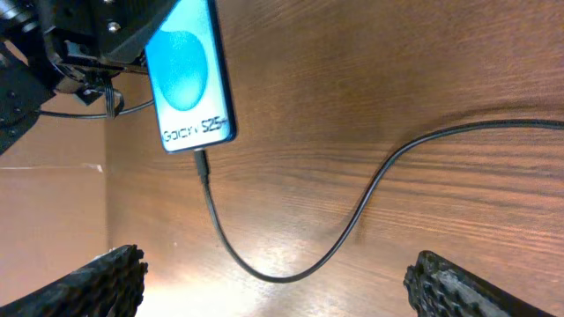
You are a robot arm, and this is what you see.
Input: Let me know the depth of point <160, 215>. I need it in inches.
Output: 21.7 in
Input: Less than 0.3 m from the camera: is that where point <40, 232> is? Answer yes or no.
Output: No
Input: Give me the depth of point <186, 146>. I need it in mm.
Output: 200 mm
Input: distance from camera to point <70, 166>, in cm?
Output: 78.8 cm
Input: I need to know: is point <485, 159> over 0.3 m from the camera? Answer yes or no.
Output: No
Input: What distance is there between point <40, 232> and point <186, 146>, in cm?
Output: 81.5 cm
